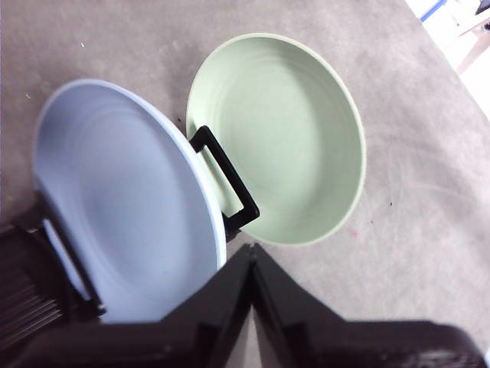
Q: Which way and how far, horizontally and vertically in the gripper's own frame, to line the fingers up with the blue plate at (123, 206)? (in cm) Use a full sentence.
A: To line the gripper up with the blue plate at (123, 206) in its own frame, it should move 10.2 cm left and 4.3 cm down.
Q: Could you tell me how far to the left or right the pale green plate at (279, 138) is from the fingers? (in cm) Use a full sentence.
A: The lateral offset of the pale green plate at (279, 138) from the gripper fingertips is 2.7 cm right.
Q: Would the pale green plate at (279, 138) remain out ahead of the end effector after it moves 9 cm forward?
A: yes
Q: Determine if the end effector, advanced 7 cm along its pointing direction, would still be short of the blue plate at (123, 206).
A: yes
